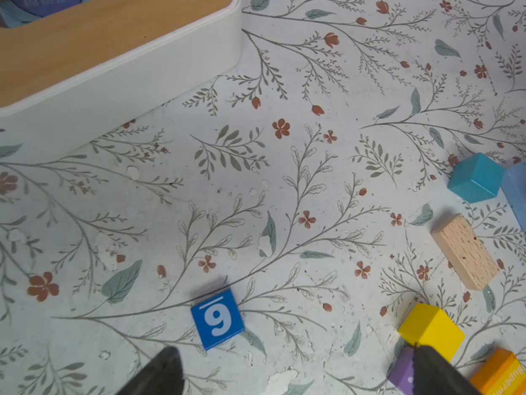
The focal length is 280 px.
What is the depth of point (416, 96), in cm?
29.1
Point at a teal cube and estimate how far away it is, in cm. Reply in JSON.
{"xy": [474, 184], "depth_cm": 25.2}
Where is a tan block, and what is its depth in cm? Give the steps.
Position in the image: (457, 240)
Endpoints: (445, 221), (487, 284)
Size in pixels = √((487 - 445)² + (284 - 221)²) = 76 px
Physical size ≈ 6.3 cm
Distance = focal length · physical size / size in pixels = 280 · 6.3 / 76 = 23.2 cm
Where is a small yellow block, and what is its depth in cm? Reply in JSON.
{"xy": [429, 328], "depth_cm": 21.5}
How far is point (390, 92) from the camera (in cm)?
28.6
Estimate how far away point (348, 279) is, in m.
0.241
